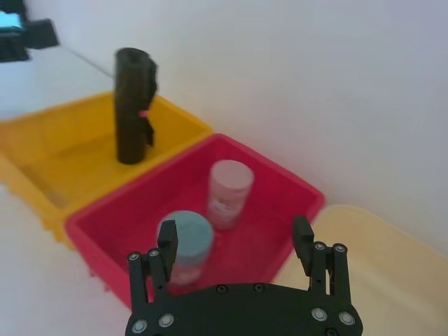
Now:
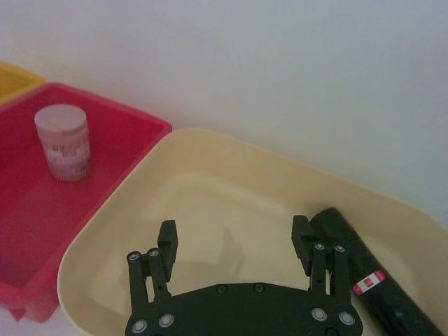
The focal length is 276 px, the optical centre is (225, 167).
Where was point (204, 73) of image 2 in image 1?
[364, 148]
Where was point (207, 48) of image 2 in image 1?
[376, 126]
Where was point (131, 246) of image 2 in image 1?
hidden
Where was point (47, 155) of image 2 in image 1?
[210, 203]
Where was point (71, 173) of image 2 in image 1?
[223, 222]
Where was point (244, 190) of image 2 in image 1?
[387, 280]
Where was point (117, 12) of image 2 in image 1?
[290, 79]
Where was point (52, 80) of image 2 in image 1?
[208, 124]
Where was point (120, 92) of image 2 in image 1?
[268, 147]
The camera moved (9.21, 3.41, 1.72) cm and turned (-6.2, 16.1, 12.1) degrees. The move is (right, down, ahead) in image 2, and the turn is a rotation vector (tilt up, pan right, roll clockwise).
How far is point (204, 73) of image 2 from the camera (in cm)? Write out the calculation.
In image 1: (364, 148)
Lens distortion: small
With the camera's turn undone = (364, 148) rotated by (6.2, -16.1, -12.1) degrees = (269, 102)
Shift in x = 269 − 204 = 65 px
Pixels from centre = 269 − 225 = 44 px
Depth = (focal length × move right − pixels from centre × move ahead) / shift = (276 × 9.21 − 44 × 1.72) / 65 = (2541.96 − 75.68) / 65 = 2466.28 / 65 = 37.9 cm
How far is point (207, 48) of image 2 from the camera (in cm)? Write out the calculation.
In image 1: (376, 126)
Lens distortion: small
With the camera's turn undone = (376, 126) rotated by (6.2, -16.1, -12.1) degrees = (276, 80)
Shift in x = 276 − 207 = 69 px
Pixels from centre = 276 − 225 = 51 px
Depth = (focal length × move right − pixels from centre × move ahead) / shift = (276 × 9.21 − 51 × 1.72) / 69 = (2541.96 − 87.72) / 69 = 2454.24 / 69 = 35.6 cm
